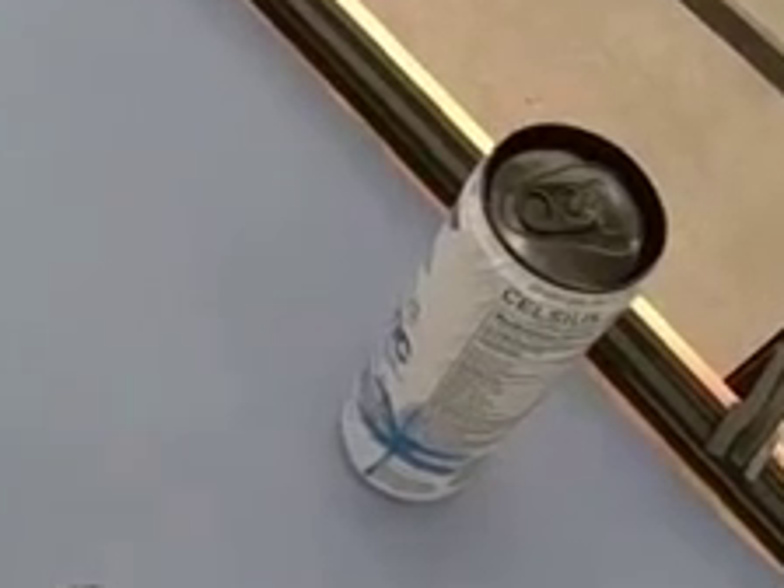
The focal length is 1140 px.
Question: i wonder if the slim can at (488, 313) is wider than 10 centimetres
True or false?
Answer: false

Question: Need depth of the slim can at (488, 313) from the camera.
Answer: 318 millimetres from the camera.

